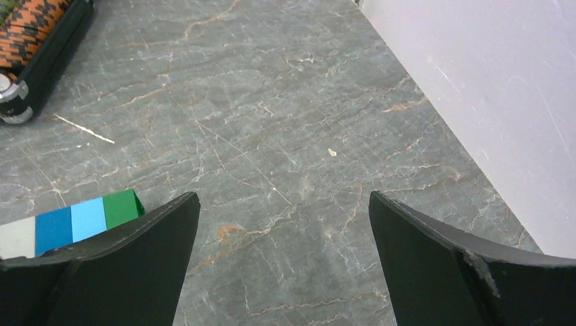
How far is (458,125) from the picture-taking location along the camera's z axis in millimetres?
358

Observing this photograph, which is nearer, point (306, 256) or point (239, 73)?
point (306, 256)

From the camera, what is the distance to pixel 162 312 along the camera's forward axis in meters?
0.106

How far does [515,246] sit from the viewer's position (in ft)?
0.821

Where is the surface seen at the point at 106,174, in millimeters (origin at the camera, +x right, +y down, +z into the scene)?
(-149, 9, 240)

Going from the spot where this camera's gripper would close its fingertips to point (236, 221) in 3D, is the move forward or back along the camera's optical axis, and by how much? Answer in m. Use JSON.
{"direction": "forward", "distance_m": 0.081}

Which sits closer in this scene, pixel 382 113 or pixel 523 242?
pixel 523 242

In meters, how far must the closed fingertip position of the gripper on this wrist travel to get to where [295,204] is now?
0.099

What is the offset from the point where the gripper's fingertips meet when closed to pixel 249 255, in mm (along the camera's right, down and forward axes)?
(-26, 50, 67)

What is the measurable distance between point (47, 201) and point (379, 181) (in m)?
0.273

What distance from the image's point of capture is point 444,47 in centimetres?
36.7

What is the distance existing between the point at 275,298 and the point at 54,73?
0.999 feet

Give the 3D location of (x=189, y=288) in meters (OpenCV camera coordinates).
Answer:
(-0.065, 0.084, 0.197)

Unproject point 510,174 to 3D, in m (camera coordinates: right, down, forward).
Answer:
(0.234, 0.010, 0.304)

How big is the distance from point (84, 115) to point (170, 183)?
0.381 feet

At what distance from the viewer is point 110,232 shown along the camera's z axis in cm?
9.2

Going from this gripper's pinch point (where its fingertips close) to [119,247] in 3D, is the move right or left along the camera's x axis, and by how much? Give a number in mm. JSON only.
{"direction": "left", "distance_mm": 45}

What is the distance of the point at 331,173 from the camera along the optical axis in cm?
27.1

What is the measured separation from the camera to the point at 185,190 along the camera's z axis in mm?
241

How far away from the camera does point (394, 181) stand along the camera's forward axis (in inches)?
10.84

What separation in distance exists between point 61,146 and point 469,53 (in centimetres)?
42.9

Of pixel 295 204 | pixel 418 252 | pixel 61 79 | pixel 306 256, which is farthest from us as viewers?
pixel 61 79

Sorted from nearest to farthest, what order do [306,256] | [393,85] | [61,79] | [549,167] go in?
1. [306,256]
2. [549,167]
3. [61,79]
4. [393,85]

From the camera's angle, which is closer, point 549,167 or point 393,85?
point 549,167

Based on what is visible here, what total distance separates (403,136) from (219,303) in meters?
0.241

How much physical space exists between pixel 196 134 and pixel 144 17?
0.219 metres

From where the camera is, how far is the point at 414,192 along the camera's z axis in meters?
0.271
